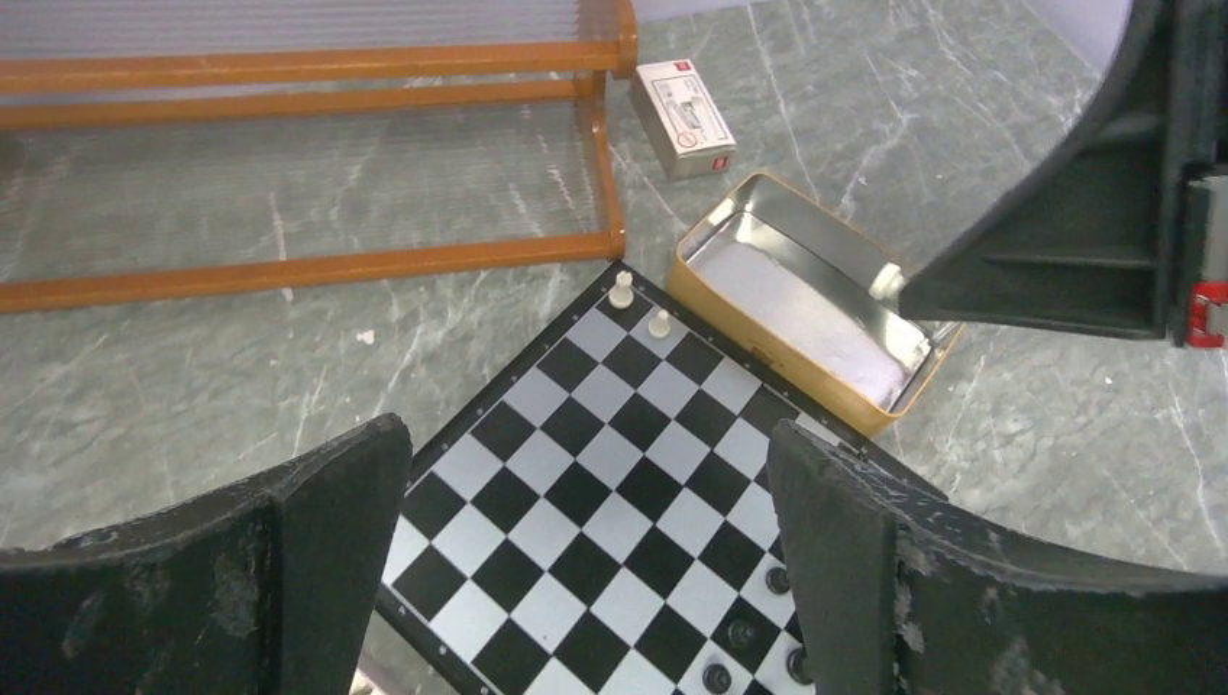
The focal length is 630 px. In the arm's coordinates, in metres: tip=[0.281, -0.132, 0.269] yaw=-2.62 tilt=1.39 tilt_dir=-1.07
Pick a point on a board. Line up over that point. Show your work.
Board: at (585, 558)
Spot straight below the gripper: (560, 582)
Error right in the picture ≈ 0.014 m
Error up in the picture ≈ 0.014 m
Picture right, in the arm's axes = (cos(yaw), sin(yaw)) = (cos(-2.62), sin(-2.62)) = (-0.867, -0.498)
Picture up, in the arm's axes = (-sin(yaw), cos(yaw)) = (0.498, -0.867)
Move = error right × picture right + error up × picture up = 0.014 × (-0.867, -0.498) + 0.014 × (0.498, -0.867) = (-0.005, -0.019) m
New position = tip + move = (0.281, -0.132) + (-0.005, -0.019) = (0.276, -0.151) m
Distance to move = √((-0.005)² + (-0.019)²) = 0.01965 m
Lined up before the move (within 0.02 m)? 0.01965 < 0.02, so yes
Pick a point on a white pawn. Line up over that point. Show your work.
White pawn: at (620, 296)
Spot straight below the gripper: (560, 582)
Error right in the picture ≈ 0.033 m
Error up in the picture ≈ 0.196 m
Picture right, in the arm's axes = (cos(yaw), sin(yaw)) = (cos(-2.62), sin(-2.62)) = (-0.867, -0.498)
Picture up, in the arm's axes = (-sin(yaw), cos(yaw)) = (0.498, -0.867)
Move = error right × picture right + error up × picture up = 0.033 × (-0.867, -0.498) + 0.196 × (0.498, -0.867) = (0.069, -0.186) m
New position = tip + move = (0.281, -0.132) + (0.069, -0.186) = (0.350, -0.318) m
Distance to move = √(0.069² + (-0.186)²) = 0.198 m
Lined up before the move (within 0.02 m)? 0.198 ≥ 0.02, so no
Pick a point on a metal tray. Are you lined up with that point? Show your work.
Metal tray: at (778, 257)
Spot straight below the gripper: (560, 582)
Error right in the picture ≈ 0.163 m
Error up in the picture ≈ 0.255 m
Picture right, in the arm's axes = (cos(yaw), sin(yaw)) = (cos(-2.62), sin(-2.62)) = (-0.867, -0.498)
Picture up, in the arm's axes = (-sin(yaw), cos(yaw)) = (0.498, -0.867)
Move = error right × picture right + error up × picture up = 0.163 × (-0.867, -0.498) + 0.255 × (0.498, -0.867) = (-0.014, -0.302) m
New position = tip + move = (0.281, -0.132) + (-0.014, -0.302) = (0.267, -0.434) m
Distance to move = √((-0.014)² + (-0.302)²) = 0.302 m
Lined up (within 0.02 m)? 0.302 ≥ 0.02, so no
